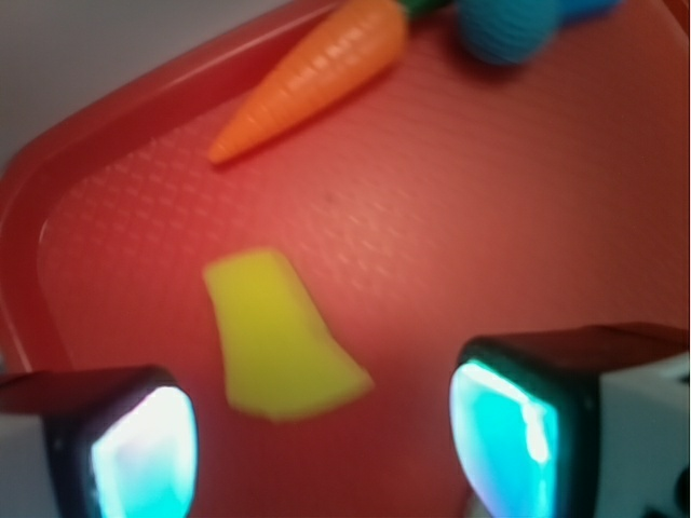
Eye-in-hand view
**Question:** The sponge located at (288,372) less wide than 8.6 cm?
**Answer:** Yep

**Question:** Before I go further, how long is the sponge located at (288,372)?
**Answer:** 5.8 cm

